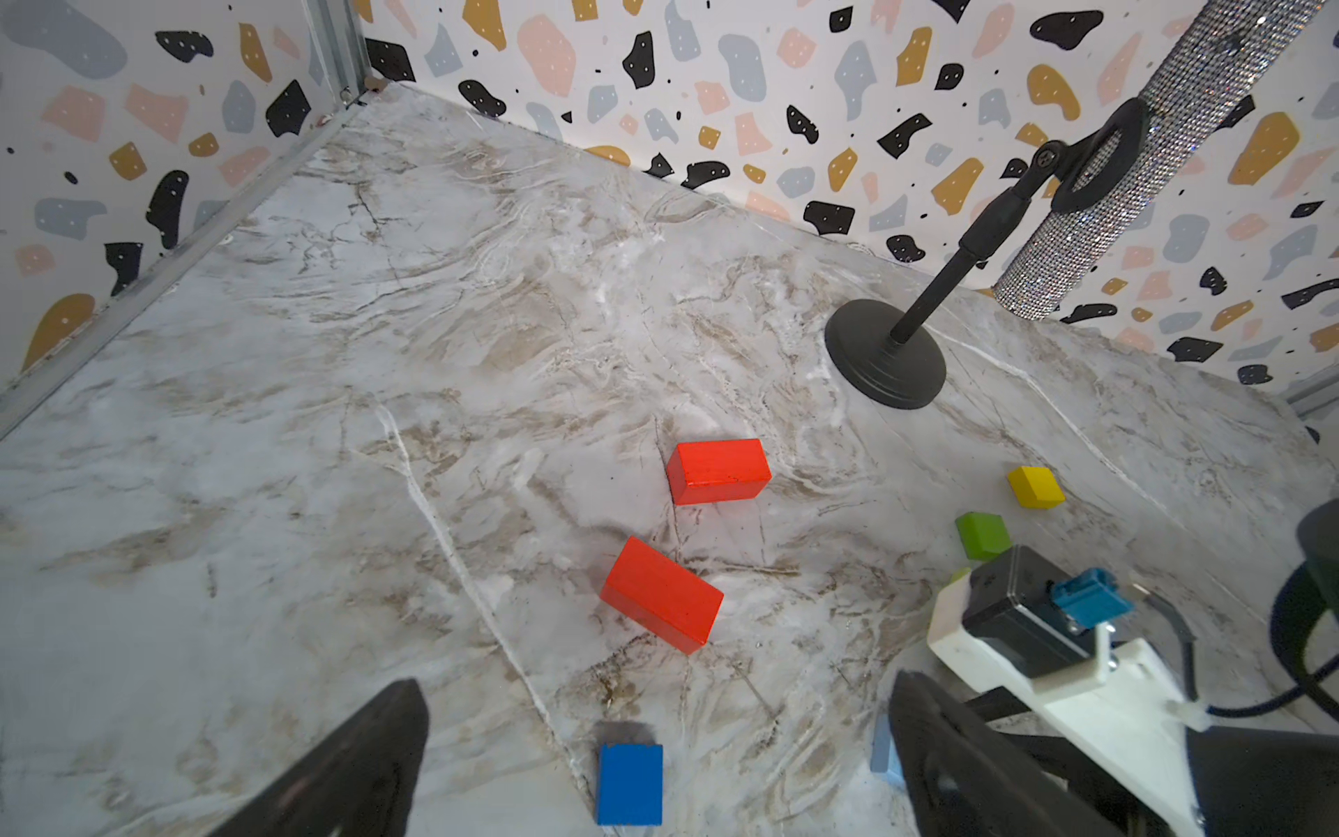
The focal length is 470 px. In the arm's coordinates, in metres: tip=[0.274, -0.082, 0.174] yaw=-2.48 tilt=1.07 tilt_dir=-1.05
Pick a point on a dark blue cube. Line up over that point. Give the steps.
Dark blue cube: at (628, 783)
Where the gripper would land: (570, 754)
Gap right in the picture: about 0.026 m
Gap up in the picture: about -0.011 m
Picture right, in the arm's axes = (cos(yaw), sin(yaw)) = (cos(-2.48), sin(-2.48)) = (-0.789, -0.614)
Picture up, in the arm's axes = (-sin(yaw), cos(yaw)) = (0.614, -0.789)
Move = gap right * picture right + gap up * picture up = 0.026 * (-0.789, -0.614) + (-0.011) * (0.614, -0.789) = (-0.027, -0.007) m
New position = tip + move = (0.274, -0.082) + (-0.027, -0.007) = (0.247, -0.089) m
Distance to move = sqrt((-0.027)^2 + (-0.007)^2) = 0.028 m
Already lined up (within 0.02 m)? 0.028 >= 0.02, so no
